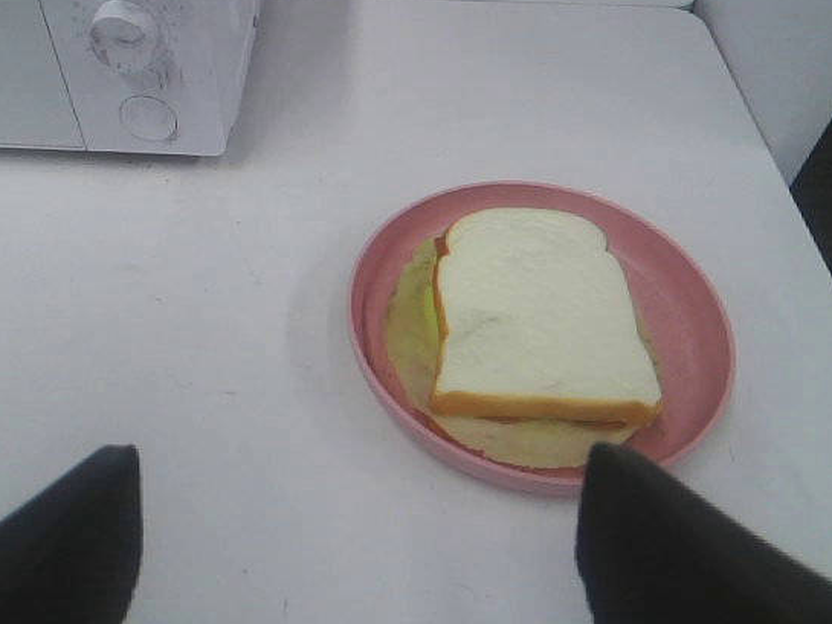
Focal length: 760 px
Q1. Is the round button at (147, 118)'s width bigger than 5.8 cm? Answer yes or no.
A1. No

